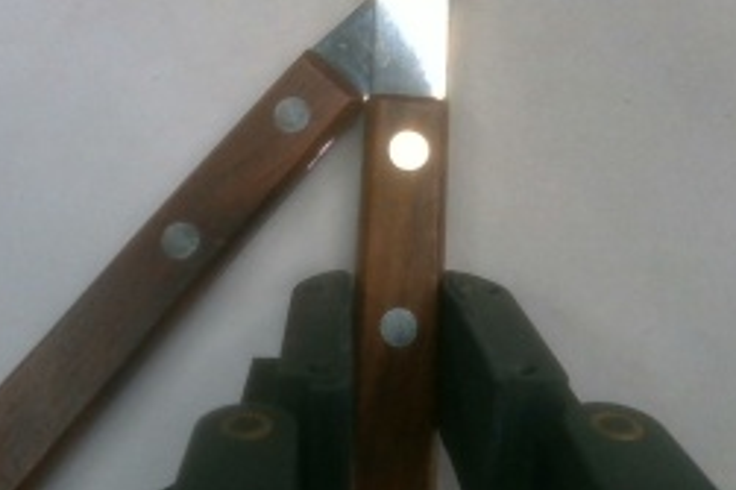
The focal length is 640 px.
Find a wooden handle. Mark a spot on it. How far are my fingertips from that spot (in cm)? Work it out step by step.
Where the fingertips would meet: at (389, 327), depth ≈ 11.2 cm
Wooden handle: at (174, 256), depth ≈ 10.4 cm
Ahead = object depth − fingertip depth = 10.4 − 11.2 = -0.8 cm
Right of the fingertips ≈ -3.6 cm
Down from the fingertips ≈ -1.2 cm
Straight-line distance = √(ahead² + right² + down²) = √((-0.8)² + (-3.6)² + (-1.2)²) = 3.9 cm
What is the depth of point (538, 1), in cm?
11.2
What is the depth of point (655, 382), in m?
0.11
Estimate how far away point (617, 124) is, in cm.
11.1
